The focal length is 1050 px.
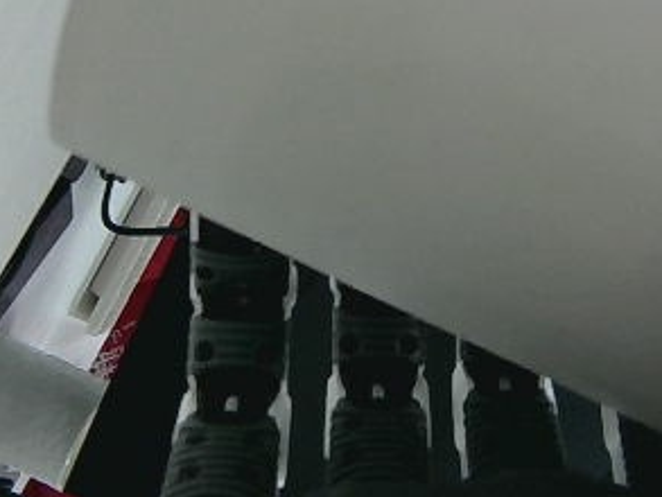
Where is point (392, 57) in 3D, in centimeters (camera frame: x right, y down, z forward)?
(0.7, -2.2, 12.0)

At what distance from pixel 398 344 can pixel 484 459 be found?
0.026m

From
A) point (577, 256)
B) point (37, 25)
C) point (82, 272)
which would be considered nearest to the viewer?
point (577, 256)

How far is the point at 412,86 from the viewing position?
12.0cm

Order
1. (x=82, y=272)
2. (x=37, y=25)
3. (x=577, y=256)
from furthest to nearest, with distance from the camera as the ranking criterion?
(x=82, y=272) > (x=37, y=25) > (x=577, y=256)

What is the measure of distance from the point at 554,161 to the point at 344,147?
25mm

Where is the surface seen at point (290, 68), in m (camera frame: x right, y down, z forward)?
(-0.005, -0.022, 0.125)

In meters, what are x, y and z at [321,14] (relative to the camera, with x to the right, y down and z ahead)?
(-0.001, -0.028, 0.123)

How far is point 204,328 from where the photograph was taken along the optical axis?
176 mm

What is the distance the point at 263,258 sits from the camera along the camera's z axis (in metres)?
0.174

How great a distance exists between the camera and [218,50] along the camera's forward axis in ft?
0.421

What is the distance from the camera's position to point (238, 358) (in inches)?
6.92

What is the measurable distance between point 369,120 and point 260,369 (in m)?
0.065

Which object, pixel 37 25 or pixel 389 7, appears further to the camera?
pixel 37 25

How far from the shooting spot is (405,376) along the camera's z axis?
0.609 feet

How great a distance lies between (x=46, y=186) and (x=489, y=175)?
376mm

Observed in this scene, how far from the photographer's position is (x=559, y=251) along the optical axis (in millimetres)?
119

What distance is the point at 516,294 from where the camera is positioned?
0.125 meters

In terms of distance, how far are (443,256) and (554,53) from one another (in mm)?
28

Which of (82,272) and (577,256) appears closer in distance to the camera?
(577,256)

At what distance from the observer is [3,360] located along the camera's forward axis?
2.510 feet

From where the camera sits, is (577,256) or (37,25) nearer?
(577,256)
